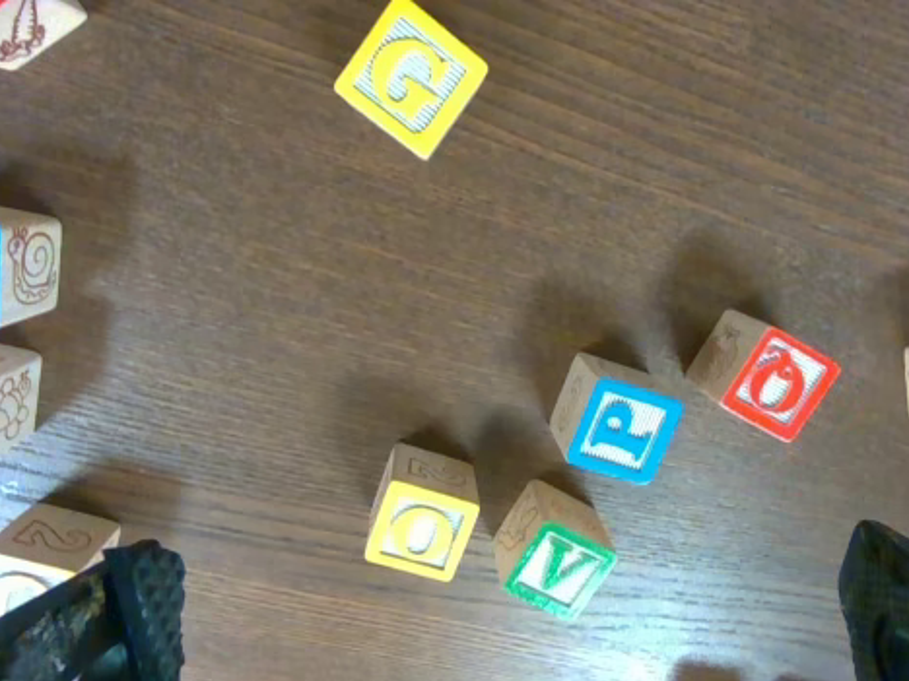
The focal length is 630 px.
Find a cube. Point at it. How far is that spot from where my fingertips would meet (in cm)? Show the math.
Where the fingertips would meet: pixel (485, 573), depth ≈ 9.5 cm
Cube: pixel (410, 78), depth ≈ 16.8 cm
Forward = object depth - fingertip depth = 16.8 - 9.5 = 7.3 cm
Right of the fingertips ≈ -2.1 cm
Down from the fingertips ≈ -10.7 cm
Distance = √(forward² + right² + down²) = √(7.3² + (-2.1)² + (-10.7)²) = 13.1 cm
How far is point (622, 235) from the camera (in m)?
0.21
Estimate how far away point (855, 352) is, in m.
0.23
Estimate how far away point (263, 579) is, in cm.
23.6
